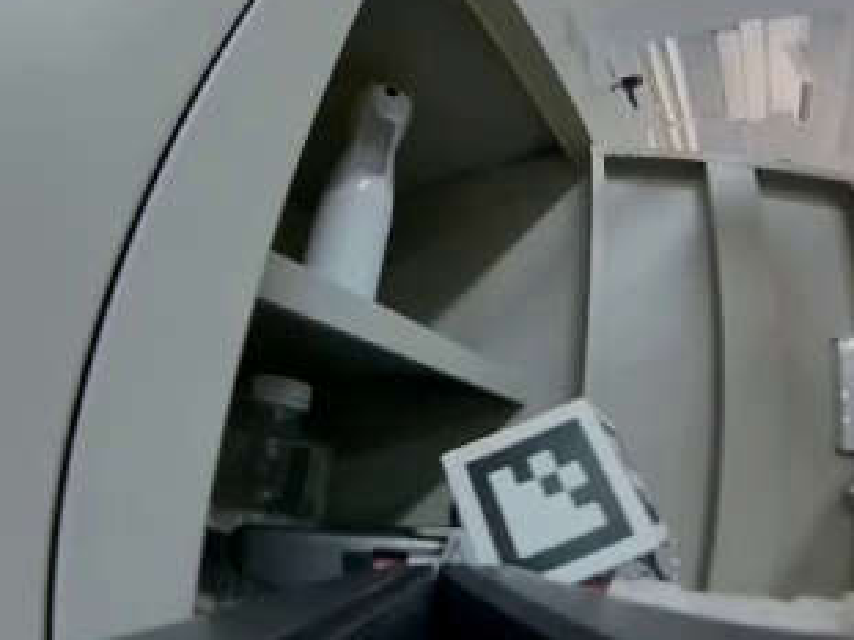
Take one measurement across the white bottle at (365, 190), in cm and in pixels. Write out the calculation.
Real span ~ 4.5 cm
Opposite edges: (329, 183), (394, 196)
Span in the image = sqrt((394 - 329)**2 + (196 - 183)**2) = 66 px
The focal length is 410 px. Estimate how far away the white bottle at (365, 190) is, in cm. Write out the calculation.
Depth = focal length * real span / span in the image = 410 * 4.5 / 66 = 28.0 cm
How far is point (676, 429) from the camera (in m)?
0.263
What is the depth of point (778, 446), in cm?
22.9
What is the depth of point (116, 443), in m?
0.067
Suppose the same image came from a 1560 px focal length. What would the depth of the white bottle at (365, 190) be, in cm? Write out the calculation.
Depth = focal length * real span / span in the image = 1560 * 4.5 / 66 = 106.4 cm
